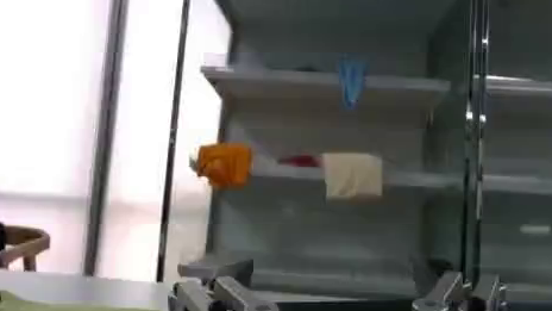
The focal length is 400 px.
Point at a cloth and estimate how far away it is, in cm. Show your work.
Location: (352, 169)
Opposite edges: (325, 175), (382, 175)
Size in the image = 382 - 325 = 57 px
Physical size: about 19.2 cm
Distance = focal length * physical size / size in the image = 400 * 19.2 / 57 = 134.7 cm
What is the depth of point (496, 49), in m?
1.694
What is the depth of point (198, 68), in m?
1.427
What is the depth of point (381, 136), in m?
1.729
